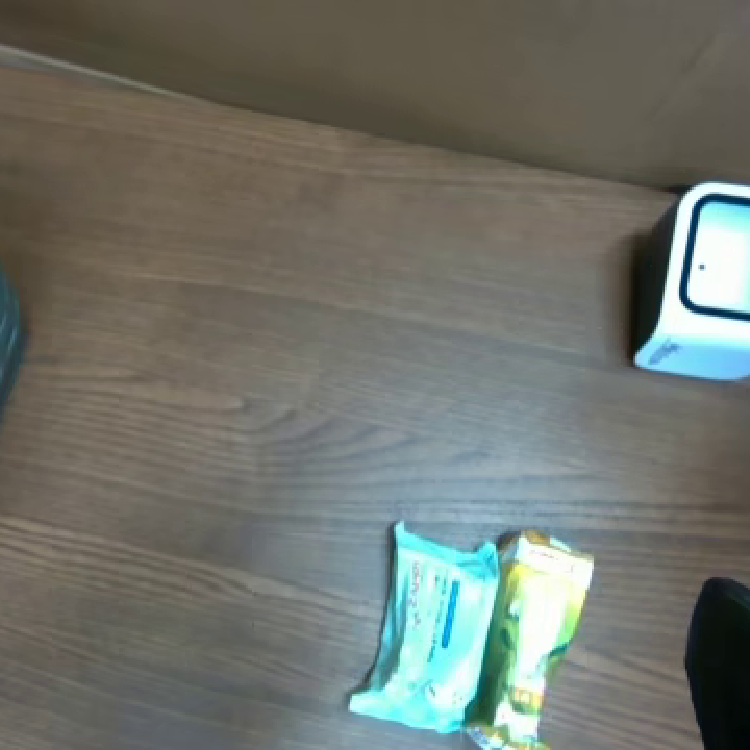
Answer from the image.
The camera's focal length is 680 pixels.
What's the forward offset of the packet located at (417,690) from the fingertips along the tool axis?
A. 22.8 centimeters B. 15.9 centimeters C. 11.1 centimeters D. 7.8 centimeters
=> A
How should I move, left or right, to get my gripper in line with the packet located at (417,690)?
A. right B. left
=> A
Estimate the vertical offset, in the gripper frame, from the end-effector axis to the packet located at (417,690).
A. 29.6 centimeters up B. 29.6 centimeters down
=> B
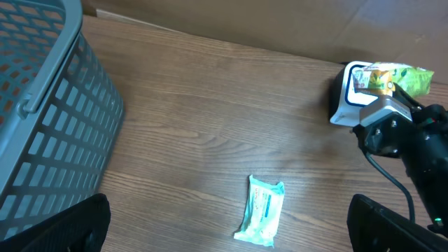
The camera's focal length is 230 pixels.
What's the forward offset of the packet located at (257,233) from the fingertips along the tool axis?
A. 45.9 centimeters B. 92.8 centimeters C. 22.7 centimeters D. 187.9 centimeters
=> C
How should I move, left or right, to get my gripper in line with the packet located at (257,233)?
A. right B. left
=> A
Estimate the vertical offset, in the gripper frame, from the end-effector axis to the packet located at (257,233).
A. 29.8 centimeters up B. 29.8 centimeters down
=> B
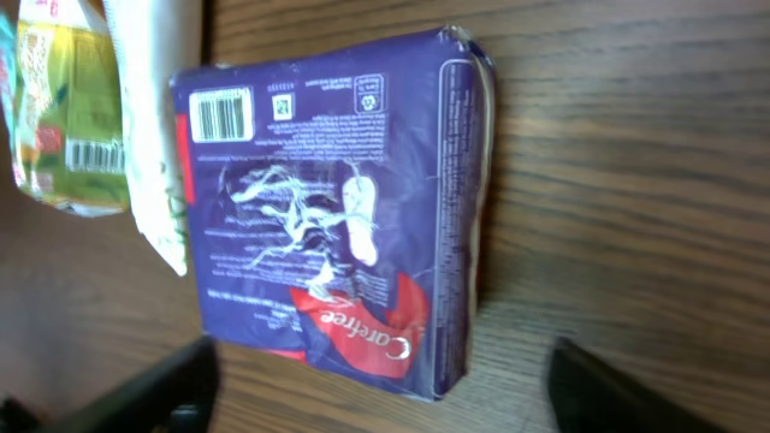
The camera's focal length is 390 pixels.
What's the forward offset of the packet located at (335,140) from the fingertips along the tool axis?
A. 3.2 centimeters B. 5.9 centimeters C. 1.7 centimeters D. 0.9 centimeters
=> B
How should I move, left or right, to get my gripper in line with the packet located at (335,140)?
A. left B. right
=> A
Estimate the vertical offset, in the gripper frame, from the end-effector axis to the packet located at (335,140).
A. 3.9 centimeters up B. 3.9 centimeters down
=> A
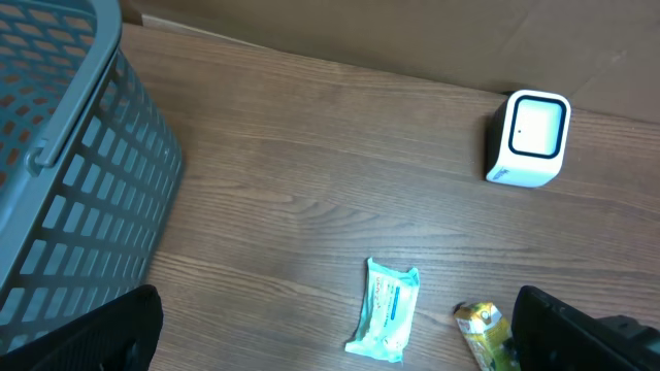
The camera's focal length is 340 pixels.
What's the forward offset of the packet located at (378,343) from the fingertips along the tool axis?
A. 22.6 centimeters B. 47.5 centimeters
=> A
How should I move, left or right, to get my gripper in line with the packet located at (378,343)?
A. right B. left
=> A
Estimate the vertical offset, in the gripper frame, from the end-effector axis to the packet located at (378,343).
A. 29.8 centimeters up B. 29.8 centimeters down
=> B
